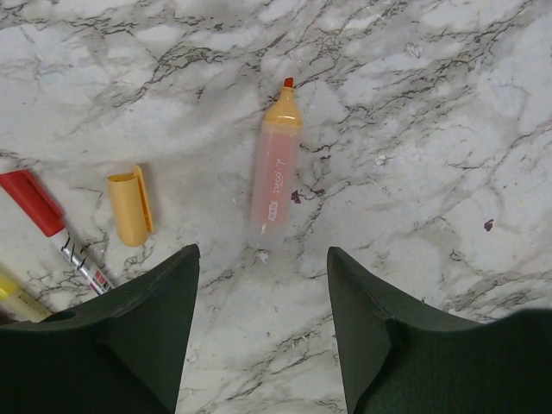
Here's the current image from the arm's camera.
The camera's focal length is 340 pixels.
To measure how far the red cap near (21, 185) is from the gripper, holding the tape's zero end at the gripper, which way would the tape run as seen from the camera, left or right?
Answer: left
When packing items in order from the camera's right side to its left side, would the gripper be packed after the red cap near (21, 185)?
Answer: no
